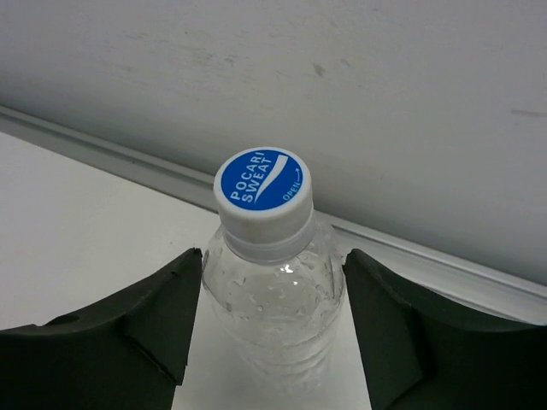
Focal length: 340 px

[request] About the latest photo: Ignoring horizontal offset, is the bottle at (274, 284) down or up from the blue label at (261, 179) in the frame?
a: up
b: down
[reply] b
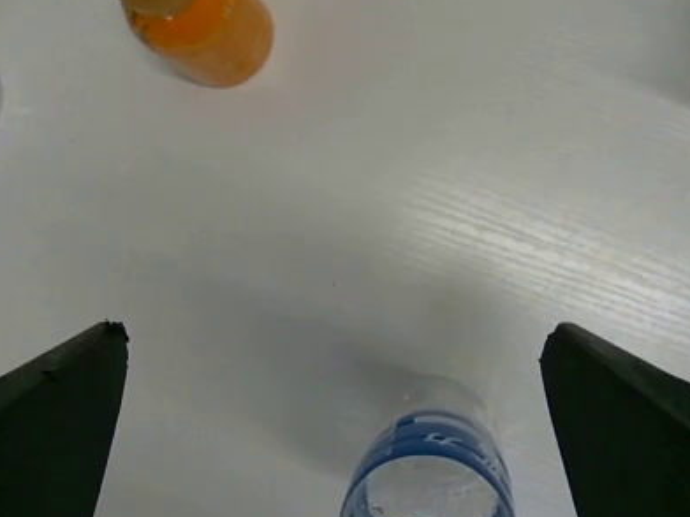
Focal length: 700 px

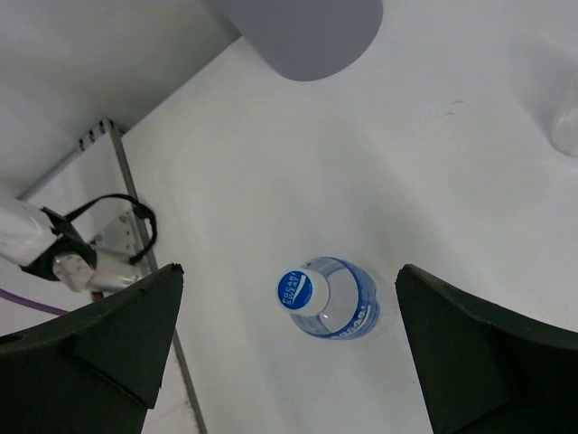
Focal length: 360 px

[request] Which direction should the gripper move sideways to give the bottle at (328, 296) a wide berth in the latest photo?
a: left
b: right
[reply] a
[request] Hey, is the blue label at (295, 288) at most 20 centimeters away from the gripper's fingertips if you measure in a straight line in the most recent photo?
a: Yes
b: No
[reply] a
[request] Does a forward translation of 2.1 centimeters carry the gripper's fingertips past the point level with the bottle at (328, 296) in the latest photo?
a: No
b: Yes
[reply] a
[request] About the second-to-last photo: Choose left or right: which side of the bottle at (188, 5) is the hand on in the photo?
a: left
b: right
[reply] b
